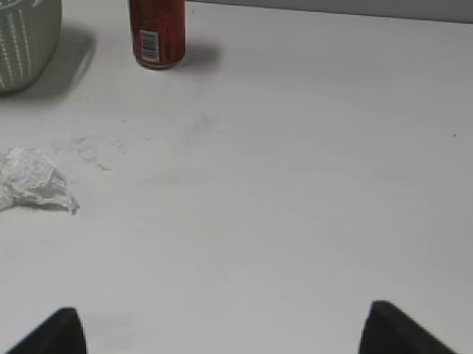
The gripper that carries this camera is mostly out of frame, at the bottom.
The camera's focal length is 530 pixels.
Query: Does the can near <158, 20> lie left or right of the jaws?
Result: Left.
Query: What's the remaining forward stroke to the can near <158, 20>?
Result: 438mm.
